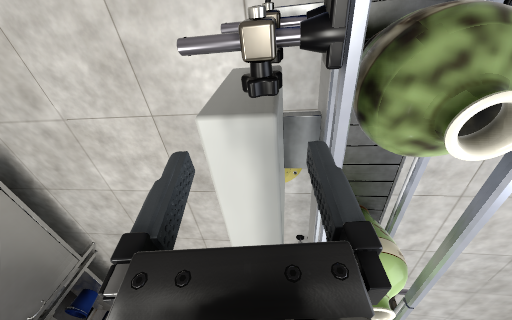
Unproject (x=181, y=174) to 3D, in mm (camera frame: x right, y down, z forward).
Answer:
(-39, 8, 113)

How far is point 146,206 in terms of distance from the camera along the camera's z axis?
0.317ft

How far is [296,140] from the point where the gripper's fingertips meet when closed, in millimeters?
300

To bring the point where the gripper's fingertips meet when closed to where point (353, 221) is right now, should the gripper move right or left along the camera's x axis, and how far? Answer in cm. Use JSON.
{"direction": "right", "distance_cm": 4.1}

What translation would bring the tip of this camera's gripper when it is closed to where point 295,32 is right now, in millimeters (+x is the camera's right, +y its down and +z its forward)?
(31, -85, 17)

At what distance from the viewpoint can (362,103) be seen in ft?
0.611

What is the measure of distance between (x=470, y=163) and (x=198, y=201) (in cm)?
169.1

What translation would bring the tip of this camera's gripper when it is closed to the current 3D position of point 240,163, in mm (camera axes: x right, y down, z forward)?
(-14, 6, 131)

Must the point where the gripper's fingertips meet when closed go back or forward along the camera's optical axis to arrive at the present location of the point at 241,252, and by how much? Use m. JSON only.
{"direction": "back", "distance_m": 0.064}

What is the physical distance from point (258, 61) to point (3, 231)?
2309mm

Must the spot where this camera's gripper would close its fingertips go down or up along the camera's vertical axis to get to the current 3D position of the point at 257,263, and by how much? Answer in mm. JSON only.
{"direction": "down", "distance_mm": 32}

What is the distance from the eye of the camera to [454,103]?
0.457 feet

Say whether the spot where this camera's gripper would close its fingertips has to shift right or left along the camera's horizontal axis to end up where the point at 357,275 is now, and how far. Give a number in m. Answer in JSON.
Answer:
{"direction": "right", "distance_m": 0.032}

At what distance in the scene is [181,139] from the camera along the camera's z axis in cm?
131.6

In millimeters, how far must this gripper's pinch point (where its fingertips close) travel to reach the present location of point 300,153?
318

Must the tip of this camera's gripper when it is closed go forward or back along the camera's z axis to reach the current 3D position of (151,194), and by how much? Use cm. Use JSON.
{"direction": "back", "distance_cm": 2.8}

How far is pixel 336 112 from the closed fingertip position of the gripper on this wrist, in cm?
9.2

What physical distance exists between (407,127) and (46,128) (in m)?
1.914

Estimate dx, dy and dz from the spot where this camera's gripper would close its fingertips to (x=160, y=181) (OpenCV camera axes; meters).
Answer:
(-0.043, 0.013, -0.022)

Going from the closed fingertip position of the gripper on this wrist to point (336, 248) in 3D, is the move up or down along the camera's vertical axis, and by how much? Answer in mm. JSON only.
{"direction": "down", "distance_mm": 28}
